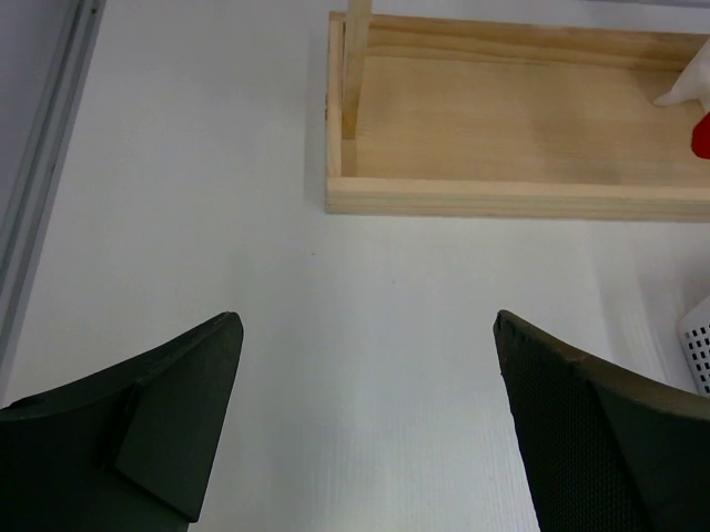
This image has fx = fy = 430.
**Question:** the depth at the point at column 586, row 252 in centimetres? Roughly is fine. Answer in a sentence.
**Answer:** It's 47 centimetres away.

**Question:** the depth at the point at column 639, row 78 in centimetres? Roughly is fine. Answer in a sentence.
**Answer:** It's 56 centimetres away.

**Question:** the depth at the point at column 166, row 407 in centimetres? Roughly is fine. Answer in a sentence.
**Answer:** It's 10 centimetres away.

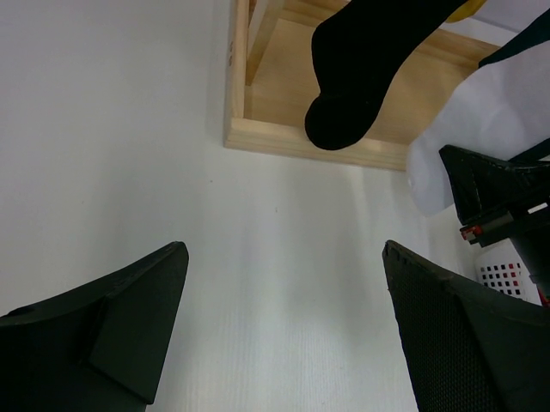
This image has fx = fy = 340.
**Question:** the depth at the point at column 369, row 136 in centimetres? Roughly is fine. Answer in a sentence.
**Answer:** It's 49 centimetres away.

**Question:** the depth at the point at column 64, row 12 in centimetres? Roughly is fine. Answer in a sentence.
**Answer:** It's 40 centimetres away.

**Question:** the depth at the point at column 412, row 160 in centimetres? Roughly is fine. Answer in a sentence.
**Answer:** It's 37 centimetres away.

